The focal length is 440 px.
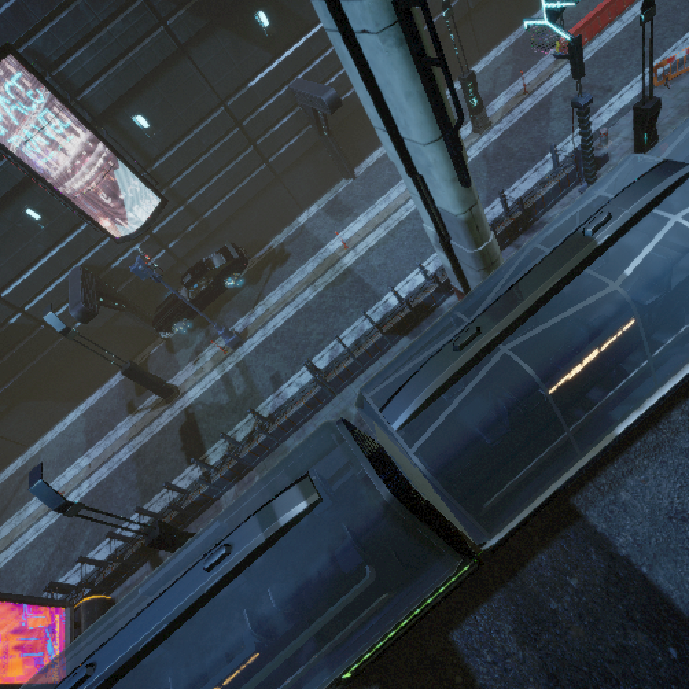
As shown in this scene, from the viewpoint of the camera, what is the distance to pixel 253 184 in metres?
20.1

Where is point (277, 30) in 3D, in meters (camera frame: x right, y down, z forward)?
(-2.63, -12.59, 17.39)

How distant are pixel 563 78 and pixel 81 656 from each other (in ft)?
85.7

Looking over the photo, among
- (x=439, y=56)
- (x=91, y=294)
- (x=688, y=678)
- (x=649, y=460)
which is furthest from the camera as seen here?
(x=91, y=294)

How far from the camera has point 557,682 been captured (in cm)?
896

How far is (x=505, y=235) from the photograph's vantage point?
1404 centimetres

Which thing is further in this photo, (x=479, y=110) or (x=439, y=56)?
(x=479, y=110)

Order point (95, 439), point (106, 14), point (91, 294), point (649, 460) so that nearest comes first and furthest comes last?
point (649, 460) → point (106, 14) → point (91, 294) → point (95, 439)

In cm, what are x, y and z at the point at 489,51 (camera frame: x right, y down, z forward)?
(745, -1504, 2181)

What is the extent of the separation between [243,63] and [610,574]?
67.7ft

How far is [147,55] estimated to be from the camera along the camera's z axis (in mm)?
15933

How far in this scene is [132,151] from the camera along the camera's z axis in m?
17.6

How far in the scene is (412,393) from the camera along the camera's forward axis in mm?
6901

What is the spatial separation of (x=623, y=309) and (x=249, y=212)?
17.2 metres

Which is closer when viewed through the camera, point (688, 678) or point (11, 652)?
point (688, 678)

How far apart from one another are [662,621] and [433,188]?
9894mm

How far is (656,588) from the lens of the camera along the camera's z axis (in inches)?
352

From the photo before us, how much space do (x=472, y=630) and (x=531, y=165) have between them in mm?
14919

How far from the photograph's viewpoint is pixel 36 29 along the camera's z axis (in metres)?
14.5

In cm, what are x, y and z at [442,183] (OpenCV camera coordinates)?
(197, -323, 861)

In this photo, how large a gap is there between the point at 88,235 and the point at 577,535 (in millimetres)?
19992

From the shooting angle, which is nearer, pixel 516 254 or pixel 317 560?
pixel 317 560

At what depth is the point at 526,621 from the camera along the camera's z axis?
975 cm
